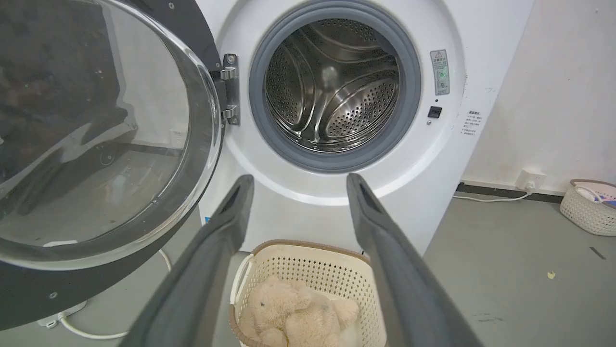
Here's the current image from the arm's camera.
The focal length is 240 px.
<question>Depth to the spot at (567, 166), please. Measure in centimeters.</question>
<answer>Estimated at 100.7 centimeters.</answer>
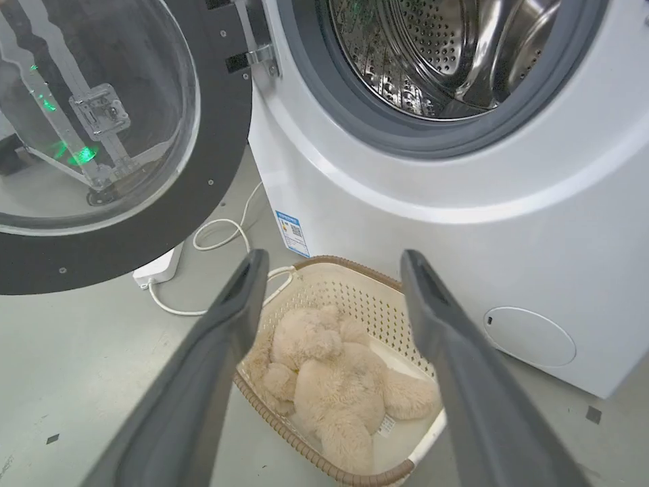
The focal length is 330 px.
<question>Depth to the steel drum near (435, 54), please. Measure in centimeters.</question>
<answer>Estimated at 64.9 centimeters.</answer>
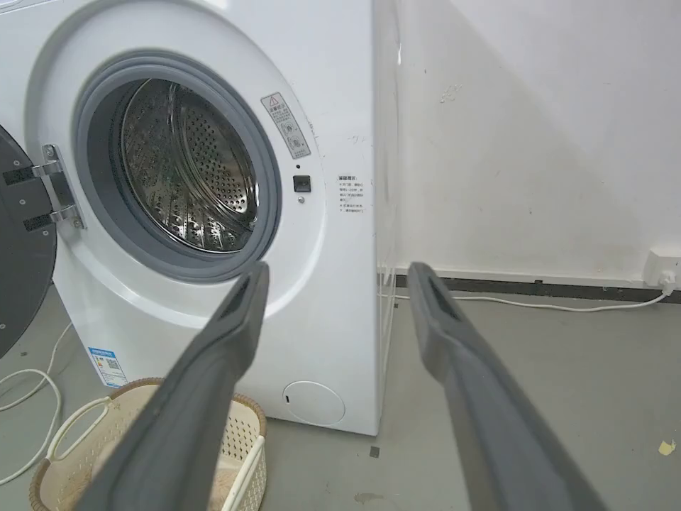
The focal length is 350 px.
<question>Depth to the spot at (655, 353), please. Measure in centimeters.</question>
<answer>Estimated at 77.6 centimeters.</answer>
